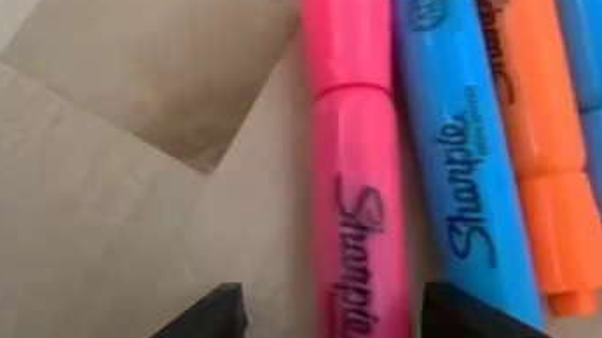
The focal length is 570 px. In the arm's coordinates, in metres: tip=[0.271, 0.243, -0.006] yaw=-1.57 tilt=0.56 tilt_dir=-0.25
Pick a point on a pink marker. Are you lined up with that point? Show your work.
Pink marker: pixel (360, 256)
Going straight down, the gripper lands at: (326, 304)
Error right in the image: about 0.003 m
Error up in the image: about 0.008 m
Image right, in the arm's axes = (cos(yaw), sin(yaw)) = (cos(-1.57), sin(-1.57)) = (0.001, -1.000)
Image up, in the arm's axes = (-sin(yaw), cos(yaw)) = (1.000, 0.001)
Move = error right * image right + error up * image up = 0.003 * (0.001, -1.000) + 0.008 * (1.000, 0.001) = (0.008, -0.003) m
Goal = tip + move = (0.271, 0.243) + (0.008, -0.003) = (0.279, 0.240) m
Length of the move = sqrt(0.008^2 + (-0.003)^2) = 0.009 m
Lined up (within 0.02 m)? 0.009 < 0.02, so yes
